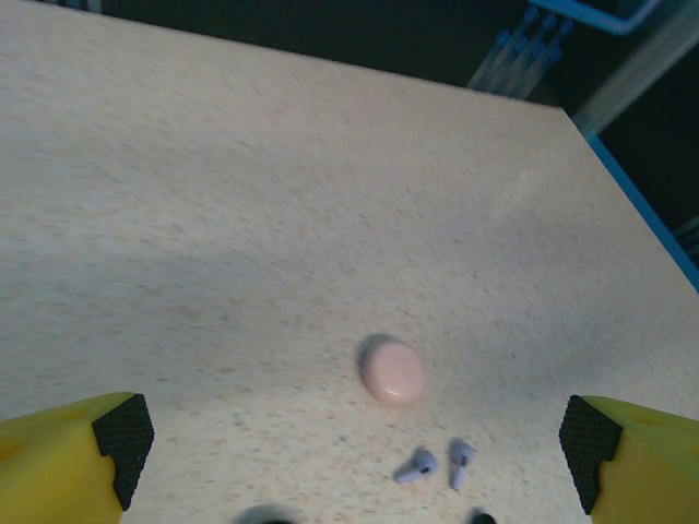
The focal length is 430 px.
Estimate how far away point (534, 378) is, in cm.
38.6
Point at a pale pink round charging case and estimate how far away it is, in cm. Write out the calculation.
Location: (391, 368)
Edge pixels: (392, 340), (392, 404)
Size in pixels = 404 - 340 = 64 px
Physical size ≈ 4.7 cm
Distance = focal length · physical size / size in pixels = 430 · 4.7 / 64 = 31.6 cm
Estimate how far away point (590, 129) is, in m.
0.773
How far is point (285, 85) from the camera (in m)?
0.484
